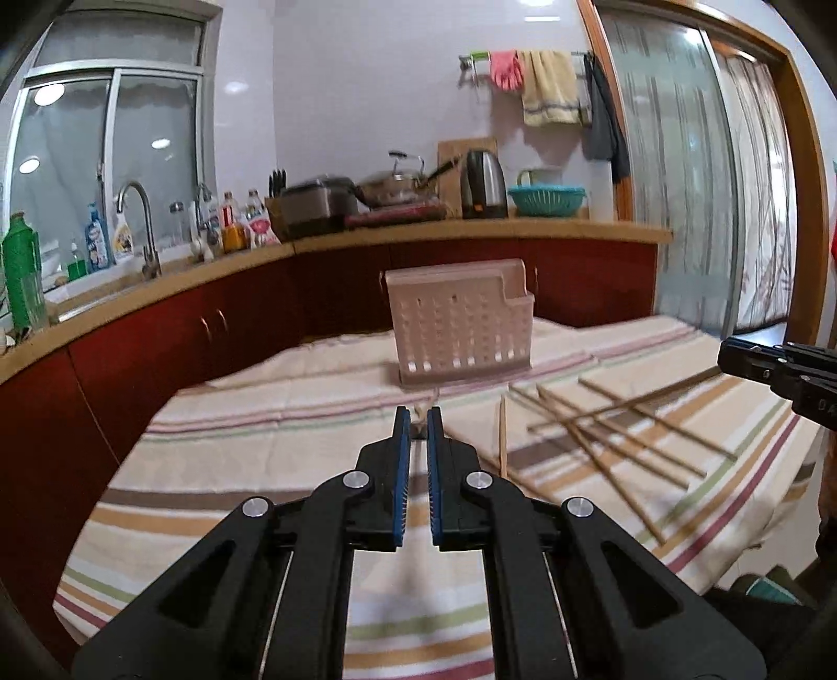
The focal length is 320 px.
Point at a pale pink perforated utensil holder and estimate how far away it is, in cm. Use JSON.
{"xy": [460, 325], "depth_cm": 38.5}
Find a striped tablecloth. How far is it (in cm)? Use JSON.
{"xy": [262, 471], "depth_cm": 28.2}
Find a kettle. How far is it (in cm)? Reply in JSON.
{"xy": [483, 183], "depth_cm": 85.8}
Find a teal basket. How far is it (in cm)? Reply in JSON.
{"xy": [546, 202], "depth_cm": 93.5}
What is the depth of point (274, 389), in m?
0.443
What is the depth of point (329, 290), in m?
1.002
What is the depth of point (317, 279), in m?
1.002
